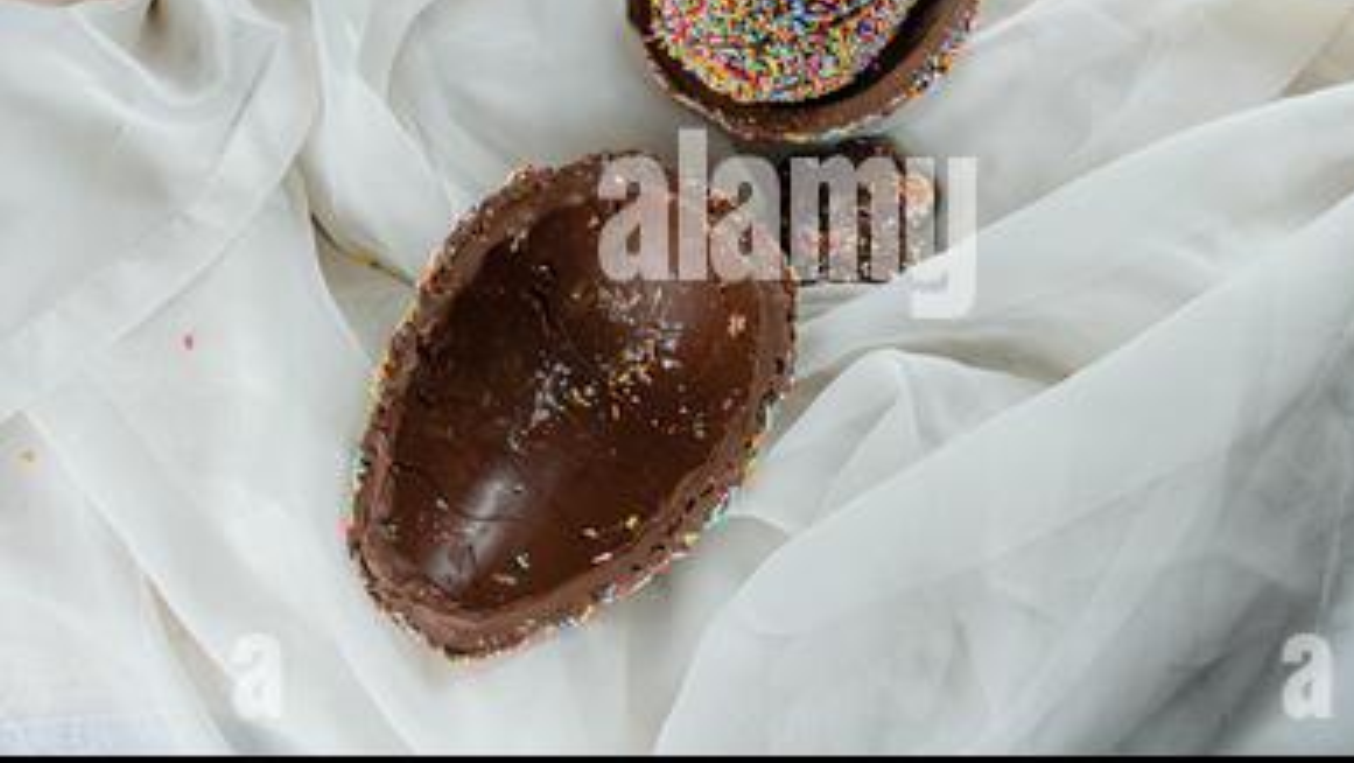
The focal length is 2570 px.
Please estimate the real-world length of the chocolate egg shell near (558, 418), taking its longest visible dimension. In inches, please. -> 7.0 in
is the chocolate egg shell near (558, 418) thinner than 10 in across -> yes
